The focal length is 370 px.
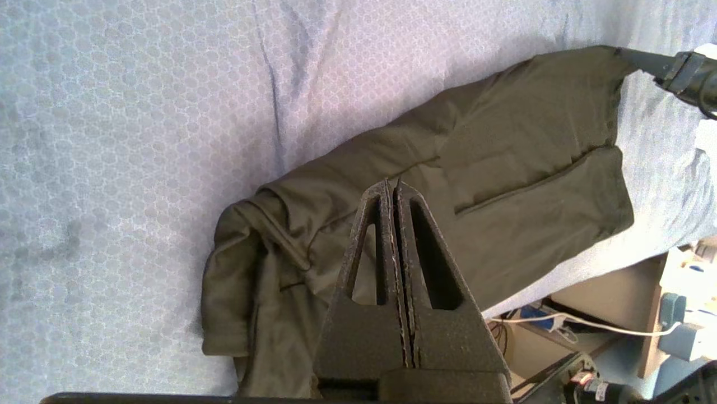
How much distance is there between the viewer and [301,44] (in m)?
0.26

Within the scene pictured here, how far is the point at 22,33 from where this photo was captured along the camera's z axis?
7.03 inches

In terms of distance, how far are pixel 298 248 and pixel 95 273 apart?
12.3 centimetres

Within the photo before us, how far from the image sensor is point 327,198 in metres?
0.25

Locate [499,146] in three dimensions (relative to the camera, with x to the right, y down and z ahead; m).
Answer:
(0.153, -0.065, 0.392)

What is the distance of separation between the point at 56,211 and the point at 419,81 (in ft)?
0.93

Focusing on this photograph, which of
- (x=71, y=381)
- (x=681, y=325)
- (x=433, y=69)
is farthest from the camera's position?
(x=681, y=325)

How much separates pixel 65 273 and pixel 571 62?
0.52 m

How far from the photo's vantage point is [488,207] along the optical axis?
38.8 cm

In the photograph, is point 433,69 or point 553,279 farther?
point 553,279

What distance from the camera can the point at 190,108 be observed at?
0.736ft

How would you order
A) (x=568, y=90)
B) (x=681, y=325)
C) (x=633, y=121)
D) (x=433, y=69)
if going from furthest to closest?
(x=681, y=325)
(x=633, y=121)
(x=568, y=90)
(x=433, y=69)

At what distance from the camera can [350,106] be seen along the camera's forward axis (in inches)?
11.49

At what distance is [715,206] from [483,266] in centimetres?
85.9

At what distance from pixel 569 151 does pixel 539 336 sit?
3.428 ft

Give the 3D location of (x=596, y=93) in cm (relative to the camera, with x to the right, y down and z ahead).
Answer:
(31.6, -15.0, 47.9)

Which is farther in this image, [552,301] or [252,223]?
[552,301]

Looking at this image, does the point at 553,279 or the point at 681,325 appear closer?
the point at 553,279

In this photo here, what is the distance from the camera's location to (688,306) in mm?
1043

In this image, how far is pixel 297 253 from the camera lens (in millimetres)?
247

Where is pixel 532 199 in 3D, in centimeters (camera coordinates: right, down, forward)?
(20.7, -0.9, 43.0)

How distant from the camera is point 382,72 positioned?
0.30m

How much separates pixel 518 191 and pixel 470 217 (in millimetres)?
82
